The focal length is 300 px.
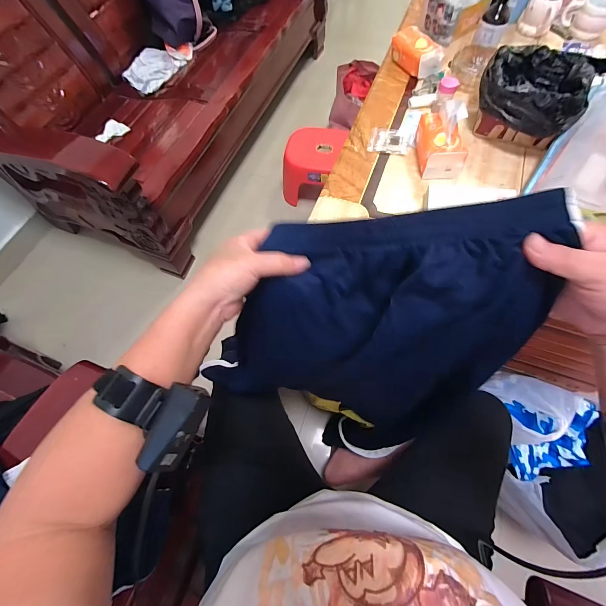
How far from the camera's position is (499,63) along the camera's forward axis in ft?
2.395

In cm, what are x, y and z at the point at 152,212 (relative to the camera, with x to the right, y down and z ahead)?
(-45.5, -27.4, 92.1)

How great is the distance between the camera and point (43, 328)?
4.129ft

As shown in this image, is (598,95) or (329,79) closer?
(598,95)

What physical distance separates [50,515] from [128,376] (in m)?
0.103

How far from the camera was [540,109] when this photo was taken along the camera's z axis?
0.682 m

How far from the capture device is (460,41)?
0.974m

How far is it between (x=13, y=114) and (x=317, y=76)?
1433 mm

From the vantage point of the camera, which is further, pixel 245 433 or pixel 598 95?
pixel 598 95

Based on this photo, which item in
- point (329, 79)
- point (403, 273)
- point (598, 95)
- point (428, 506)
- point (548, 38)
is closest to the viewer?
point (403, 273)

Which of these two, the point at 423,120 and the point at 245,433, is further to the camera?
the point at 423,120

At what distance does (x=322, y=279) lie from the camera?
0.317 m

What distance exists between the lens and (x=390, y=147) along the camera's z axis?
31.27 inches

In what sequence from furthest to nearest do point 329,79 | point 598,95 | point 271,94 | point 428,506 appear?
point 329,79
point 271,94
point 598,95
point 428,506

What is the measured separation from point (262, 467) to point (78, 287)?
1.287 metres

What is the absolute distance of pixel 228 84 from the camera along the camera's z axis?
1.124m

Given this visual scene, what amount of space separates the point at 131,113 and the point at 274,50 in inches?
24.64

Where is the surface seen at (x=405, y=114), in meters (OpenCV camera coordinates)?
(0.287, -0.529, 0.852)

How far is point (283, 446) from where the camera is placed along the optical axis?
56.6cm

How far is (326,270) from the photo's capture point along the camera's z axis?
0.314 meters

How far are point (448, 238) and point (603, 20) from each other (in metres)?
1.357

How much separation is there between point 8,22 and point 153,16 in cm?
52.8

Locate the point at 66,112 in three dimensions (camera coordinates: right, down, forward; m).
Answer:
(-0.830, -0.670, 1.069)
